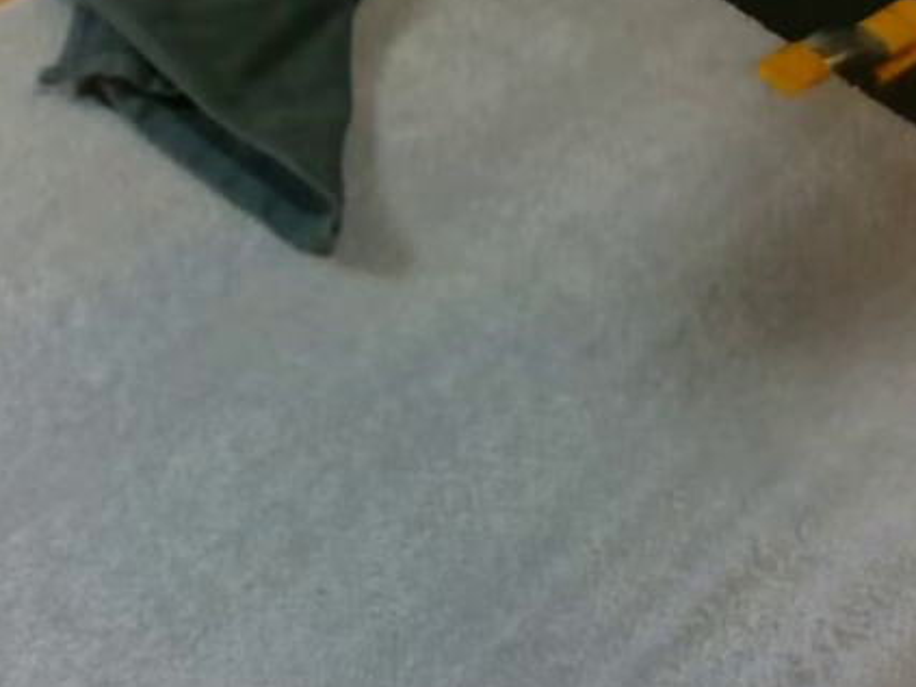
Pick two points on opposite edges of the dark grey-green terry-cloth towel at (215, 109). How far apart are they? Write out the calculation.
Physical size ≈ 11.0 cm
Edges: (101, 100), (347, 120)
Size in pixels = √((347 - 101)² + (120 - 100)²) = 247 px
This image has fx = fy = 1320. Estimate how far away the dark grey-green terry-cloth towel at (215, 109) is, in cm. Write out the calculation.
Depth = focal length · physical size / size in pixels = 1320 · 11.0 / 247 = 58.8 cm
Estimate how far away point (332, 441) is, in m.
0.53
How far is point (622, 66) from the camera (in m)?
0.68
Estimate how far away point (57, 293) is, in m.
0.54
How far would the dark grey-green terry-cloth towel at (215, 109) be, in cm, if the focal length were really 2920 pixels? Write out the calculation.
Depth = focal length · physical size / size in pixels = 2920 · 11.0 / 247 = 130.0 cm
